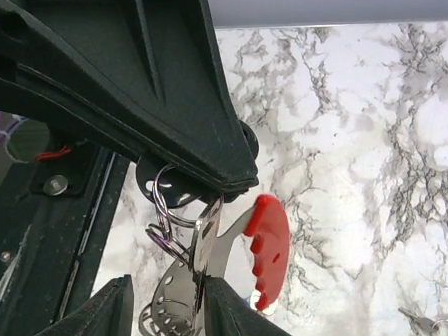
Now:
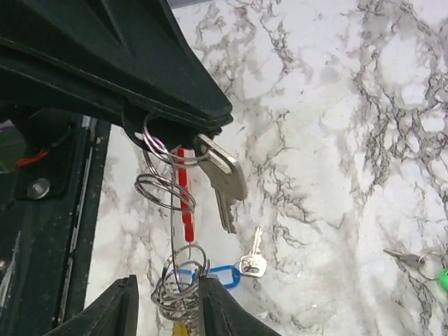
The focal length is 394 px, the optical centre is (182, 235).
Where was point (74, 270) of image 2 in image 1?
[79, 274]
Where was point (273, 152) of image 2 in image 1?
[299, 190]
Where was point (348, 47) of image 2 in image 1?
[386, 98]
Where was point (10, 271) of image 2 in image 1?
[14, 264]
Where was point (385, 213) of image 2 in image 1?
[404, 271]
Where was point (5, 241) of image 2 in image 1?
[13, 233]
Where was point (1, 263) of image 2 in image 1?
[6, 255]
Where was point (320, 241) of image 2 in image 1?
[335, 288]
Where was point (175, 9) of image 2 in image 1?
[219, 29]
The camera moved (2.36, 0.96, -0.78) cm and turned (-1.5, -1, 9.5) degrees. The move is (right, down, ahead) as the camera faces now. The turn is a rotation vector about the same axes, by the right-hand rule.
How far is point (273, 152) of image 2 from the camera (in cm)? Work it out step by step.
Same point in image 1: (299, 190)
Lens distortion: small
Without the rotation = (299, 190) rotated by (1.5, 1, -9.5) degrees = (297, 160)
Shift in x = 297 - 273 = 24 px
Pixels from centre = 297 - 182 = 115 px
Depth = (focal length * move right - pixels from centre * move ahead) / shift = (394 * 2.36 - 115 * (-0.78)) / 24 = (929.84 - (-89.7)) / 24 = 1019.54 / 24 = 42.5 cm
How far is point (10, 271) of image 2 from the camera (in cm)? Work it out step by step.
Same point in image 1: (14, 264)
Lens distortion: small
Without the rotation = (14, 264) rotated by (1.5, 1, -9.5) degrees = (29, 280)
Shift in x = 29 - 10 = 19 px
Pixels from centre = 29 - 182 = -153 px
Depth = (focal length * move right - pixels from centre * move ahead) / shift = (394 * 2.36 - (-153) * (-0.78)) / 19 = (929.84 - 119.34) / 19 = 810.5 / 19 = 42.7 cm
